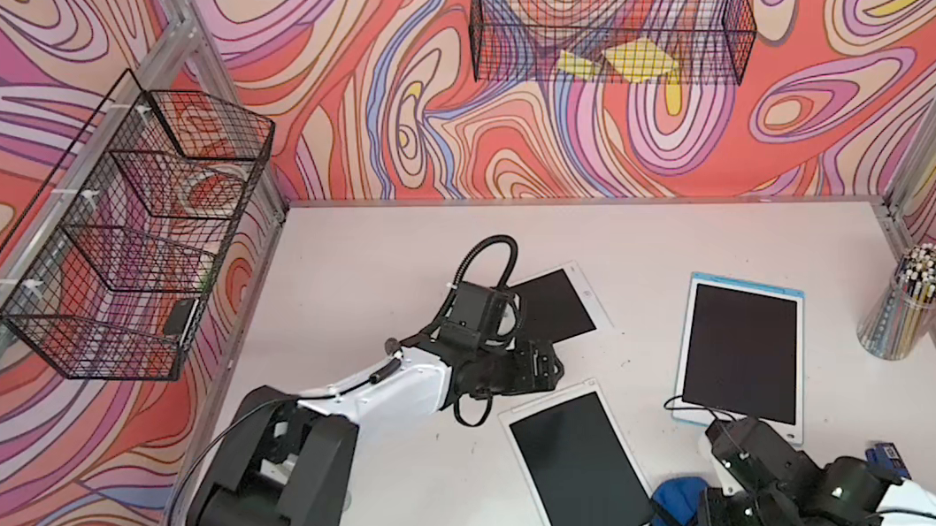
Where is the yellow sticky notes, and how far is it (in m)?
(635, 58), 0.927 m
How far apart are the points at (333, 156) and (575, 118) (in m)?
0.449
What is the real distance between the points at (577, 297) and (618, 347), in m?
0.118
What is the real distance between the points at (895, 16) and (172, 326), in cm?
108.7
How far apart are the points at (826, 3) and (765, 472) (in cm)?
72.1
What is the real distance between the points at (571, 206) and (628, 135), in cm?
18.1
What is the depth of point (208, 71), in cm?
101.5
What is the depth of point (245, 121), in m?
0.857
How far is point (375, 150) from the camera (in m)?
1.178
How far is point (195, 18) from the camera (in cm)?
95.0
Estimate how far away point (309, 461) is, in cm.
47.0
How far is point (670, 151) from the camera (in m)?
1.190
